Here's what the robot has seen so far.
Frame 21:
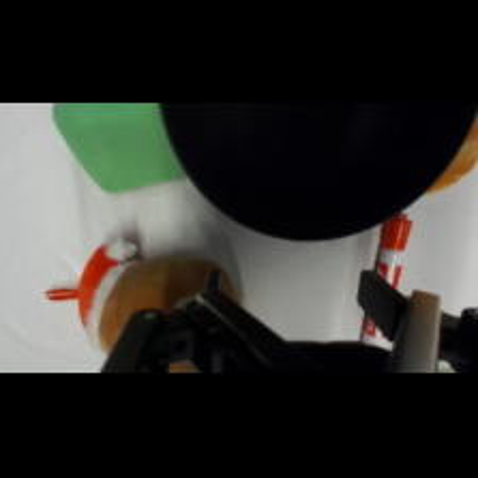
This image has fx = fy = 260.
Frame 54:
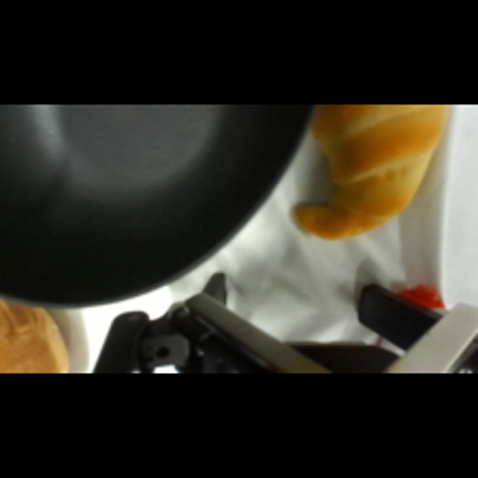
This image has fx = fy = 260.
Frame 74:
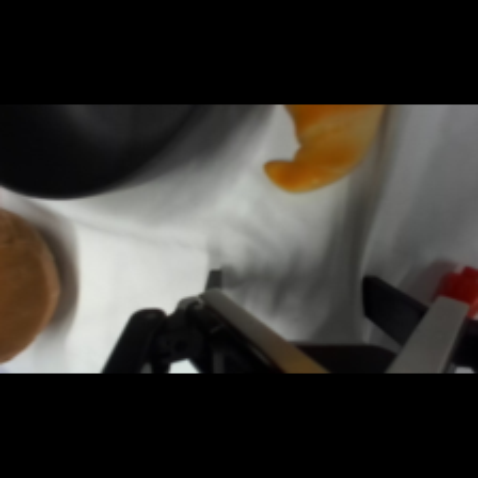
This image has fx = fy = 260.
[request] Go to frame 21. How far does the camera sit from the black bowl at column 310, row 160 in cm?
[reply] 20.9 centimeters or so.
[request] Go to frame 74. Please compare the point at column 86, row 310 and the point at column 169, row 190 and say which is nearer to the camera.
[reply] The closer one is the point at column 169, row 190.
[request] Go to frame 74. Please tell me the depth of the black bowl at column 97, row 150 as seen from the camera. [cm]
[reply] The depth is 16.8 centimeters.
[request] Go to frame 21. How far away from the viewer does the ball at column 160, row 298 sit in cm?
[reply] 16.5 centimeters.
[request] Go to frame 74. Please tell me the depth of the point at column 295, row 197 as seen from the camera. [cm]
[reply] That's 15.6 centimeters.
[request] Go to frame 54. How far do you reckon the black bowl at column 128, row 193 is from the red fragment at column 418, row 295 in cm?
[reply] ~16.7 centimeters
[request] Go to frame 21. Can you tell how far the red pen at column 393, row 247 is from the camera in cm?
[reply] Estimated at 22.0 centimeters.
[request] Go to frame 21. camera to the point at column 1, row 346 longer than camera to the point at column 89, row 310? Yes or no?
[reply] Yes.
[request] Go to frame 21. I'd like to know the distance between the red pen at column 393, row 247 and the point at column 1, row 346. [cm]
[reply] Straight line: 37.6 centimeters.
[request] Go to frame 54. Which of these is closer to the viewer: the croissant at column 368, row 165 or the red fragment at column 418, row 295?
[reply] Closer: the croissant
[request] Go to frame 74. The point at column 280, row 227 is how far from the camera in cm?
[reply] Maybe 16.1 centimeters.
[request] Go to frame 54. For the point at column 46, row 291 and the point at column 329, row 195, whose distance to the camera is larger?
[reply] It's the point at column 329, row 195.
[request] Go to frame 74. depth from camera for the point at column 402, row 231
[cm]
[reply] Close to 14.0 centimeters.
